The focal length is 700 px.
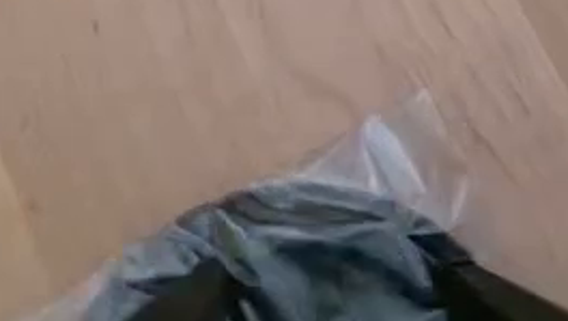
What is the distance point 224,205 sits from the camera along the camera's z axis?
0.106m

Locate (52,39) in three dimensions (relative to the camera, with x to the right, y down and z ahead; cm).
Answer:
(-3.7, -1.9, 11.2)

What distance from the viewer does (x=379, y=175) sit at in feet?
0.351

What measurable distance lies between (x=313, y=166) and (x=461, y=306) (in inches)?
1.17

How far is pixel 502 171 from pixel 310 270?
32 millimetres

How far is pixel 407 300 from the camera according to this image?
103 mm

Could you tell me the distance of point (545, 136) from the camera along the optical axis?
0.106 metres

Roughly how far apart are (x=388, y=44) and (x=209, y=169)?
3.4cm

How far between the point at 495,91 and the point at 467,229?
21 millimetres

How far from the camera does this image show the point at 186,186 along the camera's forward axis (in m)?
0.108

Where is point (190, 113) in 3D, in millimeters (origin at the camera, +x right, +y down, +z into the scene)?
(-15, -7, 109)

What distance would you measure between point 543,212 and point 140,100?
64mm

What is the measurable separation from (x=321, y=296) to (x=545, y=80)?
0.154ft

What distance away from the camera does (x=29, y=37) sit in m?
0.112

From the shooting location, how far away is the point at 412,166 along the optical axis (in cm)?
10.7

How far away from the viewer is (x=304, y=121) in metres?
0.108

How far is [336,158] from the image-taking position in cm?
10.7

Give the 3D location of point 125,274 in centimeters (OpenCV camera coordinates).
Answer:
(-2.4, 1.7, 10.6)
